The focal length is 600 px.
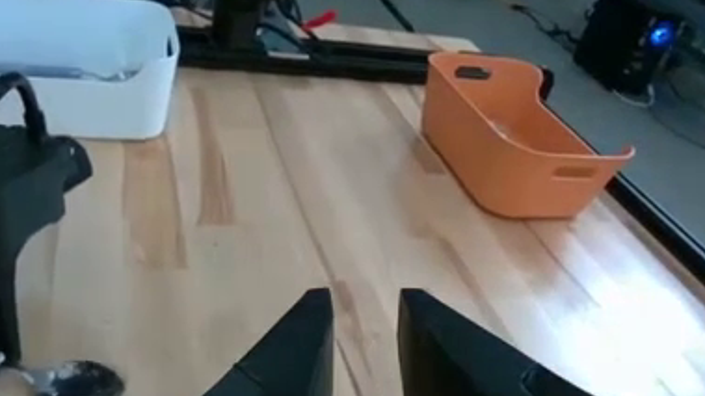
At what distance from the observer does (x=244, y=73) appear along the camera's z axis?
695mm

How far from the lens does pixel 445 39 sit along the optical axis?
957 millimetres

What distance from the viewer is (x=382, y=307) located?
430 millimetres

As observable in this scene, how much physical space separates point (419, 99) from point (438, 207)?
0.232m

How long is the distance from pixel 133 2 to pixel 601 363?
51.6cm

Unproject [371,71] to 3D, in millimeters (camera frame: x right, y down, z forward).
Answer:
(22, -156, 753)

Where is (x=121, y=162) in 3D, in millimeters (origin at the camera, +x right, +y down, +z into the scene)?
(-193, -30, 497)

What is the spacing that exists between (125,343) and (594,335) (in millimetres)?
335

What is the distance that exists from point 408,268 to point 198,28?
42.0 centimetres

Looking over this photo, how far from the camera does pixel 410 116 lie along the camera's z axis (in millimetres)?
701

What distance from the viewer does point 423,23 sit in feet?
11.915

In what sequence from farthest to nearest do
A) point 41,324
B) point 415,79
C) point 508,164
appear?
point 415,79 → point 508,164 → point 41,324

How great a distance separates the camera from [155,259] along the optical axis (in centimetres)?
41.4

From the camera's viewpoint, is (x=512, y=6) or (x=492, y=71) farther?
(x=512, y=6)

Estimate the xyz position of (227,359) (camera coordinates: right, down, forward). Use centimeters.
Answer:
(-7.5, 9.8, 36.0)

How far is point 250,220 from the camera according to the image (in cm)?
47.4

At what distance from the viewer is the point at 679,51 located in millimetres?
3640

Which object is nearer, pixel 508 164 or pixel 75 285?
pixel 75 285

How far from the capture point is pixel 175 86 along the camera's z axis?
0.632 m

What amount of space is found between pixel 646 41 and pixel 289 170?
3.409 metres

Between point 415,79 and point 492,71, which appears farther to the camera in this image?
point 415,79

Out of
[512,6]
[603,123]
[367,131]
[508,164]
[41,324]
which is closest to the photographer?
[41,324]

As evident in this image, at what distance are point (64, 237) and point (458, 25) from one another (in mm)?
3610
